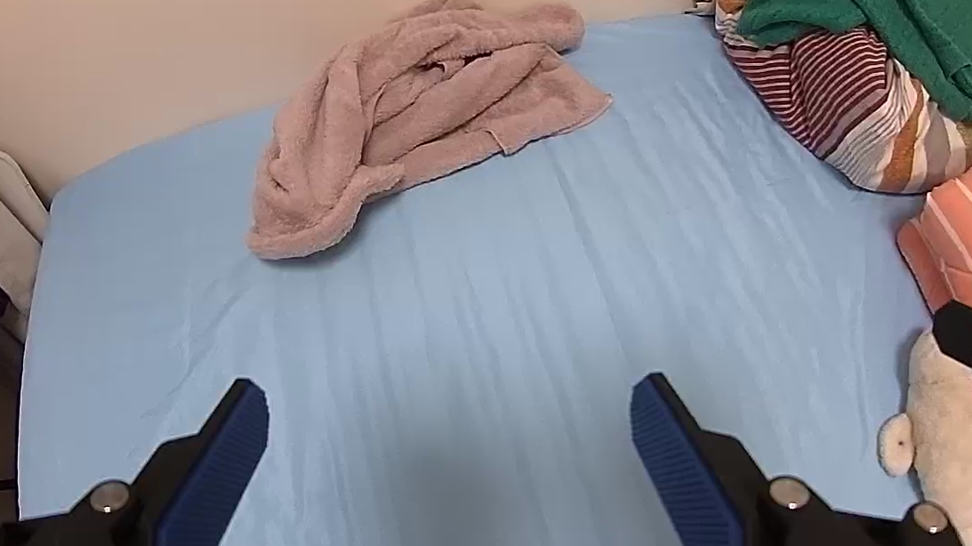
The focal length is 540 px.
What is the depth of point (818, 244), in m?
0.674
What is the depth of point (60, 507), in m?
0.571
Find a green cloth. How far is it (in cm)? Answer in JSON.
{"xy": [890, 21], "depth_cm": 56.6}
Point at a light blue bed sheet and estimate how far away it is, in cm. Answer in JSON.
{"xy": [445, 270], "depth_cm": 71.8}
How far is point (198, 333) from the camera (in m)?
0.703
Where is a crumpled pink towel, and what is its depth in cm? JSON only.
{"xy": [419, 110], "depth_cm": 77.6}
